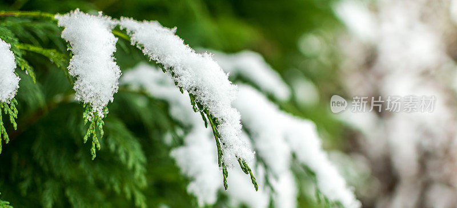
the clump of snow @ (193,80) camera distance:
7.9 inches
approx. length of the clump of snow @ (193,80):
3.6 inches
